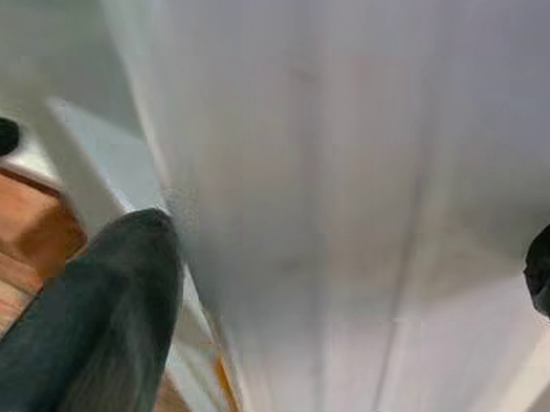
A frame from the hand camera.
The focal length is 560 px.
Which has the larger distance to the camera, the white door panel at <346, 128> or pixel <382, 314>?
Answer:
Pixel <382, 314>.
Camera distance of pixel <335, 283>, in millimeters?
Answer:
95 millimeters.
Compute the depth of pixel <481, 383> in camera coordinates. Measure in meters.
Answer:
0.135 meters.
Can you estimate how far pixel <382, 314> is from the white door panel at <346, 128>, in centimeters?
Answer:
4.7 centimeters.
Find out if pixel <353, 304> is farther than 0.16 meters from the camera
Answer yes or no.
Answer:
No.
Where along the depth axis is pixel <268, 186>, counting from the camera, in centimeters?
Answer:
7.7 centimeters.
